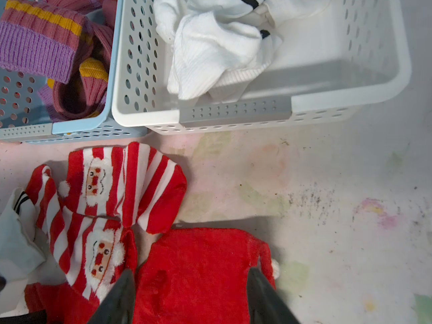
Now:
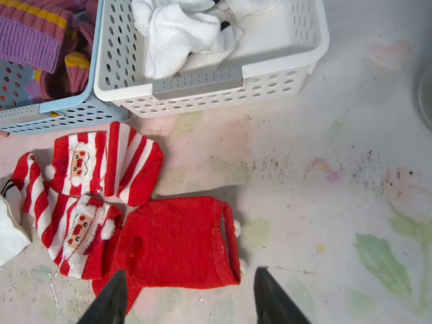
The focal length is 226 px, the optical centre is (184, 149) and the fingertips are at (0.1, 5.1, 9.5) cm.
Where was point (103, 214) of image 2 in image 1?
[118, 236]
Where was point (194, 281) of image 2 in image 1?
out of view
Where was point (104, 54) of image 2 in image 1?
[124, 68]
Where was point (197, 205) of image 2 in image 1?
[227, 240]
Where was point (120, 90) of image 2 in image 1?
[141, 115]
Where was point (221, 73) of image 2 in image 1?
[264, 103]
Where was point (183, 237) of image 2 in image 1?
[212, 274]
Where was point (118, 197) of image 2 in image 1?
[136, 222]
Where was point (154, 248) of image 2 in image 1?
[180, 285]
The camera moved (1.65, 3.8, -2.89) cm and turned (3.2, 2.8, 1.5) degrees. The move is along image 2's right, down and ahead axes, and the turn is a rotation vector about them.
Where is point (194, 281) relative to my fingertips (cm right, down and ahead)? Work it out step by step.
Match in image 1: out of view, so can't triangulate
Estimated depth: about 22.5 cm
Right of the camera: about 1.0 cm
Down from the camera: about 12.3 cm
From the fingertips = (right, down, depth) - fingertips = (1.0, 12.3, 22.5) - (0.1, 5.1, 9.5) = (0.9, 7.2, 13.0) cm
Between the fingers? no
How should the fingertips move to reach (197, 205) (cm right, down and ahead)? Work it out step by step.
Match in image 1: (227, 240)
Lens distortion: small
Corrected for the turn = (227, 240) rotated by (-3.2, -2.8, -1.5) degrees = (219, 253)
Shift in y = 253 - 205 = 48 px
Pixels from centre = 253 - 149 = 104 px
Depth = (focal length * move down - pixels from centre * move ahead) / shift = (226 * 3.8 - 104 * (-2.89)) / 48 = (858.8 - (-300.56)) / 48 = 1159.36 / 48 = 24.2 cm
Right of the camera: about 1.4 cm
Down from the camera: about 5.6 cm
From the fingertips = (right, down, depth) - fingertips = (1.4, 5.6, 24.2) - (0.1, 5.1, 9.5) = (1.3, 0.5, 14.7) cm
Between the fingers? no
